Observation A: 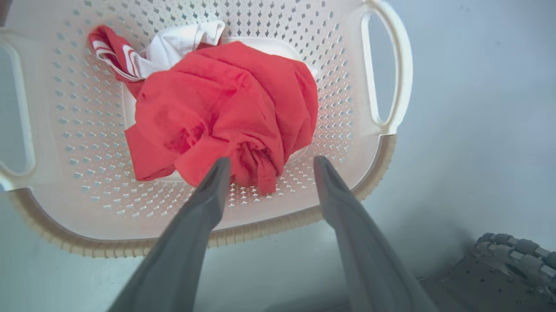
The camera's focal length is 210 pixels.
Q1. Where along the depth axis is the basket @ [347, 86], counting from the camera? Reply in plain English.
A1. Its depth is about 242 millimeters.

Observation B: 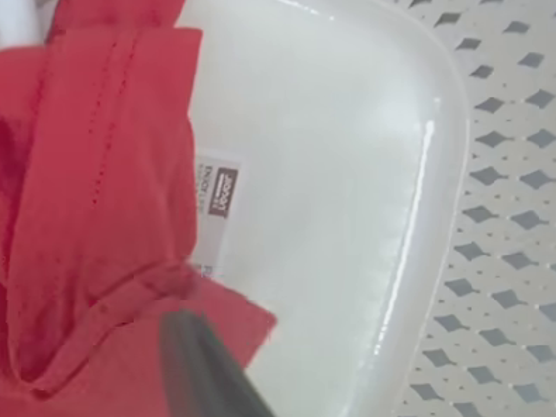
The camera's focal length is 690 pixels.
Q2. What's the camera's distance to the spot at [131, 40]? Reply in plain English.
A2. 192 millimeters.

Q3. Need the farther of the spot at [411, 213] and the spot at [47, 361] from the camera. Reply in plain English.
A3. The spot at [411, 213] is the farther one.

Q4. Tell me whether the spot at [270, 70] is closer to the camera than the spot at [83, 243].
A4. Nope.

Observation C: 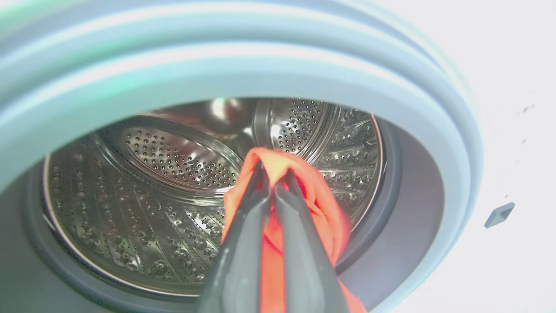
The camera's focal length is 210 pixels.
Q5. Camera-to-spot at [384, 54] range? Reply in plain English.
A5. The spot at [384, 54] sits about 76 millimeters away.

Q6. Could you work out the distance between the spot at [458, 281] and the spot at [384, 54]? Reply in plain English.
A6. About 267 millimeters apart.

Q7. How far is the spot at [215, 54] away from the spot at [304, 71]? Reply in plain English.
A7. It comes to 29 millimeters.

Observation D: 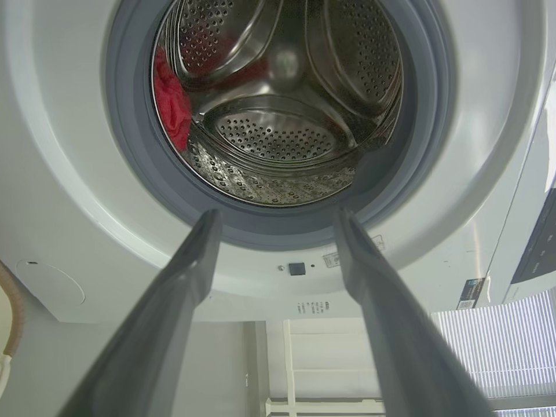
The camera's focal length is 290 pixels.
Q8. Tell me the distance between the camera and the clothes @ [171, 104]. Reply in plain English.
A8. Around 405 millimeters.

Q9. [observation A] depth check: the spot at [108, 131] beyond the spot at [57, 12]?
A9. Yep.

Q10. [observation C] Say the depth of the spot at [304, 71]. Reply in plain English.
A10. I'd estimate 72 millimeters.

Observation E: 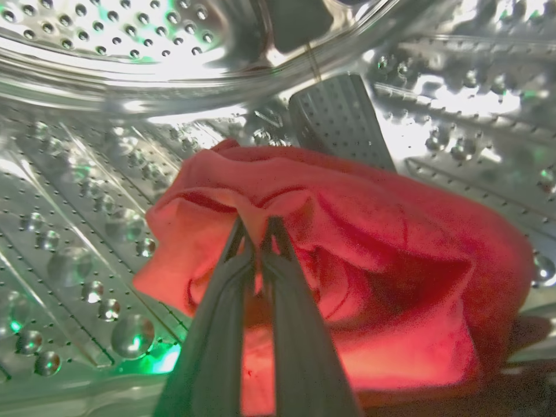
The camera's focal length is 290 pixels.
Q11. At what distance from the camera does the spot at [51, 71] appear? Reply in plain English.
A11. Approximately 218 millimeters.

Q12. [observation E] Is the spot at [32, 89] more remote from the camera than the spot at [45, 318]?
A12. Yep.

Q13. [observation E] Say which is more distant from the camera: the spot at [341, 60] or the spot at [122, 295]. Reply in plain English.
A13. It would be the spot at [341, 60].

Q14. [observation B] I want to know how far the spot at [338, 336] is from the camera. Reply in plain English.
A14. Depth: 277 millimeters.

